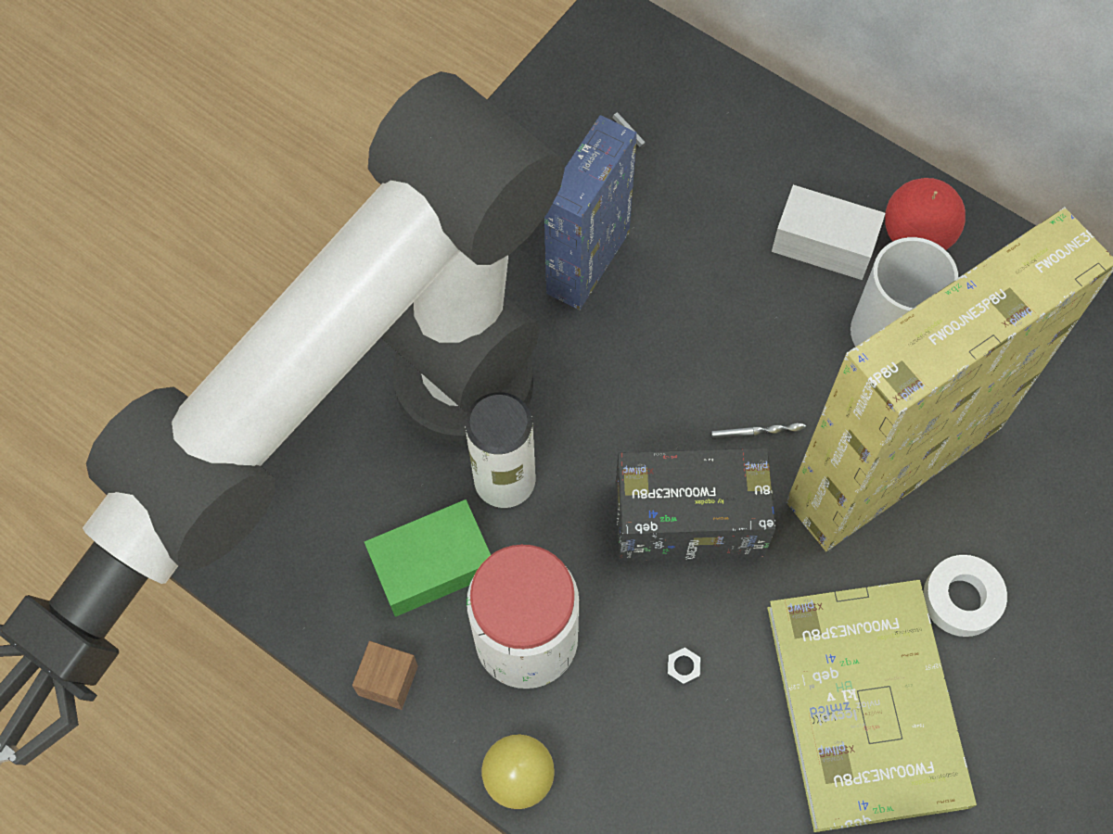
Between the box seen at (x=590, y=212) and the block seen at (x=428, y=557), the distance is 0.31 m.
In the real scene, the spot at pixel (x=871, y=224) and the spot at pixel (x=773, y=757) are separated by 0.48 m, point to point.
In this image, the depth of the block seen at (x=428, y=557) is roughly 1.22 m.
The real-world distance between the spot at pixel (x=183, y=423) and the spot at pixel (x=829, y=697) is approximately 0.55 m.
